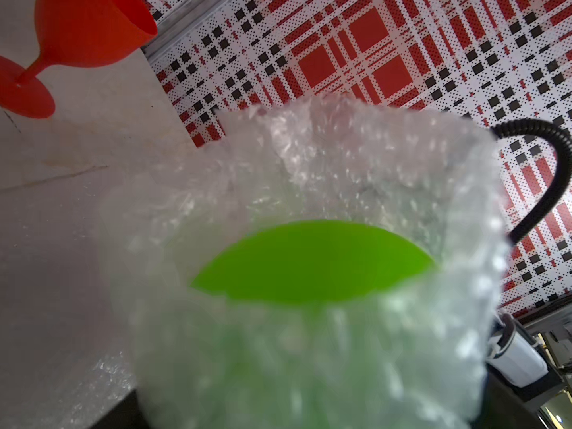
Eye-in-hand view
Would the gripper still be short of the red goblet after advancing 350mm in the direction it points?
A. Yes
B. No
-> B. No
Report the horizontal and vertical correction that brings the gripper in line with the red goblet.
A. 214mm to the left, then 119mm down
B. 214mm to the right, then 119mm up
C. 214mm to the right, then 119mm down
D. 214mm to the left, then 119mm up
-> D. 214mm to the left, then 119mm up
